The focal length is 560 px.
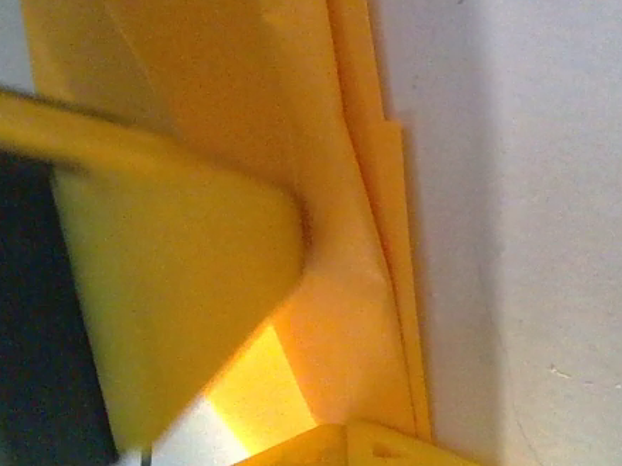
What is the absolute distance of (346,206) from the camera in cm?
8.1

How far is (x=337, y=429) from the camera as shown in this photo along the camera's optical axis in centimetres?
8.6

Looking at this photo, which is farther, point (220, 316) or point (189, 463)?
point (189, 463)

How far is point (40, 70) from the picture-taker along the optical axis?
132mm

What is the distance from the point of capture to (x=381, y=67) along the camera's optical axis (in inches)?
2.96

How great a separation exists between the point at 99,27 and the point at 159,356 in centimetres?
8.1

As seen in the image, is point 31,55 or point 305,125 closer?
point 305,125

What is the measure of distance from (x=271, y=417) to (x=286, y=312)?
2.3 cm

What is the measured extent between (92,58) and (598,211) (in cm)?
10.2

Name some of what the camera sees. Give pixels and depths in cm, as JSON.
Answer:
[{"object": "paper", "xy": [237, 58], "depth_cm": 9.1}]

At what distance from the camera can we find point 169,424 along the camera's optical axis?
0.063m

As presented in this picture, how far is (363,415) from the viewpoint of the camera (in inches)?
3.45

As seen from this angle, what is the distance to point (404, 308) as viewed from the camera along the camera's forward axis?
79 millimetres

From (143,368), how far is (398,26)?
0.052 m

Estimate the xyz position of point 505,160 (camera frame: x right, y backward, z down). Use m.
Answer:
(0.023, -0.067, -0.009)

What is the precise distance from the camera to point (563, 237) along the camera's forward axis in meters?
0.064

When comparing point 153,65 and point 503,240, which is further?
point 153,65

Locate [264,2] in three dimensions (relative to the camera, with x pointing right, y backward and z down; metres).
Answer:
(-0.007, -0.084, -0.034)
